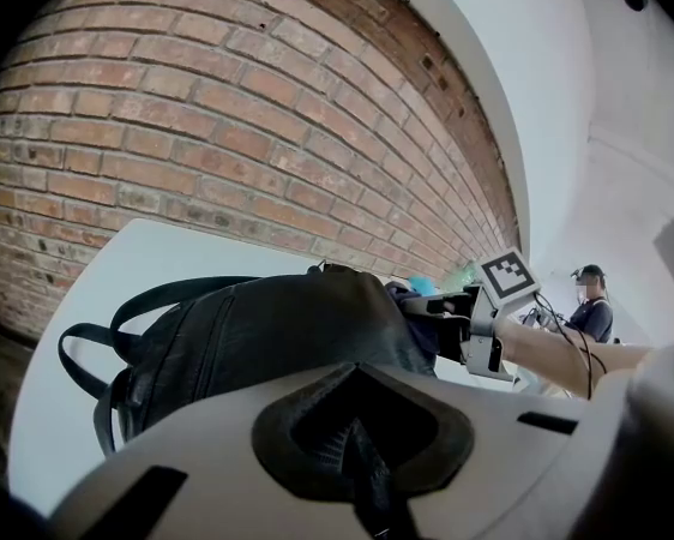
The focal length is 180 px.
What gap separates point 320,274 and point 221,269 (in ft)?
0.709

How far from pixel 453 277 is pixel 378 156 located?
33.12 inches

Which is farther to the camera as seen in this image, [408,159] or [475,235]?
[475,235]

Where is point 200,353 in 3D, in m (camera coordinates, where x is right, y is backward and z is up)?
(-0.118, -0.128, -0.070)

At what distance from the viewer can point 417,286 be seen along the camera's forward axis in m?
0.702

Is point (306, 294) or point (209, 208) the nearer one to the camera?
point (306, 294)

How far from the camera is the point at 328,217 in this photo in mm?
471

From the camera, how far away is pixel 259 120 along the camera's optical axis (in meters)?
0.287

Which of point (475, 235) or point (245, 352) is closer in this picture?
point (245, 352)

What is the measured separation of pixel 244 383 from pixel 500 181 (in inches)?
44.25

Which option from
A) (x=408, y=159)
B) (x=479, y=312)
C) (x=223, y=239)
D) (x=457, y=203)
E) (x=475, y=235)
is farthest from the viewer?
(x=475, y=235)

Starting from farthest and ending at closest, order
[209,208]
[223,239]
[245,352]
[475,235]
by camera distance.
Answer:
1. [475,235]
2. [223,239]
3. [209,208]
4. [245,352]

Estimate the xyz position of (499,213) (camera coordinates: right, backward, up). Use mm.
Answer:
(914, -778, 338)

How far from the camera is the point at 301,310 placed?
0.592 ft

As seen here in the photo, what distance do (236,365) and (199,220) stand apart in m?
0.370

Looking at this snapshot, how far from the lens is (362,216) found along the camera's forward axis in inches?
19.95

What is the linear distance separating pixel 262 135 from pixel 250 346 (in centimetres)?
38.0

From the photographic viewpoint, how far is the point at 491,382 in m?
0.391

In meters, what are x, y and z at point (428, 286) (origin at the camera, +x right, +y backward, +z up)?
(0.375, -0.681, -0.065)

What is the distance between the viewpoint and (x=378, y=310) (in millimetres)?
201

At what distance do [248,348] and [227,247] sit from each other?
0.311m

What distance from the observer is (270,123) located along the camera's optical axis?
0.974 feet

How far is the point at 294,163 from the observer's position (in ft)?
1.191
